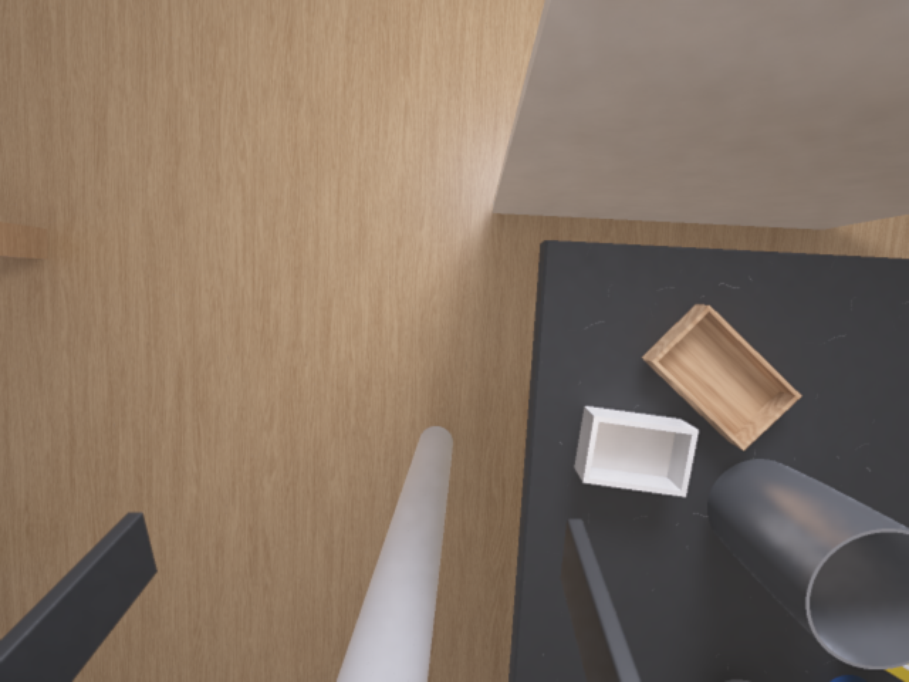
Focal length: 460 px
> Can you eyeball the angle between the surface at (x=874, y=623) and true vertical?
0°
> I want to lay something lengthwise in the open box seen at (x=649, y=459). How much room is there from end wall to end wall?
0.066 m
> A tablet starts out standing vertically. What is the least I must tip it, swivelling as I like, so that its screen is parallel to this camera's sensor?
84°
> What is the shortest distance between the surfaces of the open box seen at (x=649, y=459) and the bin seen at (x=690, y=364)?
0.013 m
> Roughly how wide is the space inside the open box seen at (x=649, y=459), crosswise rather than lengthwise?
0.042 m
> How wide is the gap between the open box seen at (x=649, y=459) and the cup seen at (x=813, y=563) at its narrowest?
0.032 m
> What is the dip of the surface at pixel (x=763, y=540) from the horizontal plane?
89°
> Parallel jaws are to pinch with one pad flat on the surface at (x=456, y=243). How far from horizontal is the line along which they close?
90°
